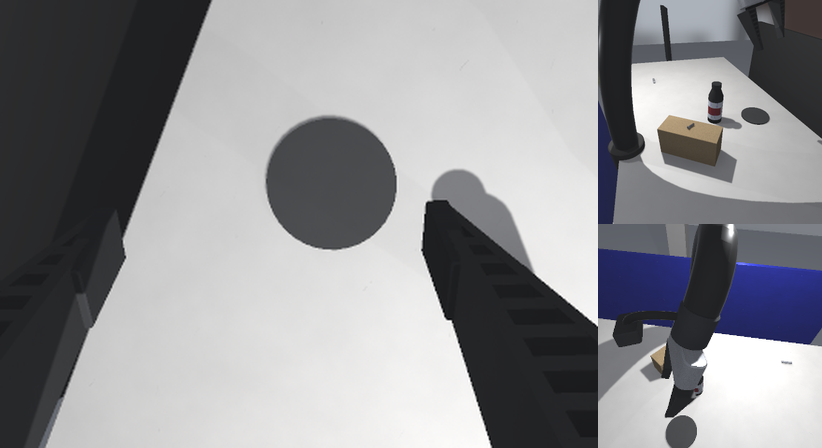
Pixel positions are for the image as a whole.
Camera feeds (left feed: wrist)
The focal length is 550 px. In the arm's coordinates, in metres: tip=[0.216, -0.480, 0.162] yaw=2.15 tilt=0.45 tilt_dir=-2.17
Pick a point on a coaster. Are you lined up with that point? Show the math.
Coaster: at (331, 183)
Spot straight below the gripper: (351, 175)
Offset right in the image ≈ -0.017 m
Offset up in the image ≈ -0.007 m
Image right, in the arm's axes = (cos(yaw), sin(yaw)) = (cos(2.15), sin(2.15)) = (-0.547, 0.837)
Image up, in the arm's axes = (-sin(yaw), cos(yaw)) = (-0.837, -0.547)
Move = offset right * image right + offset up * image up = -0.017 * (-0.547, 0.837) + (-0.007) * (-0.837, -0.547) = (0.015, -0.010) m
Goal = tip + move = (0.216, -0.480) + (0.015, -0.010) = (0.231, -0.490) m
Distance to move = sqrt(0.015^2 + (-0.010)^2) = 0.018 m
Lined up (within 0.02 m)? 0.018 < 0.02, so yes
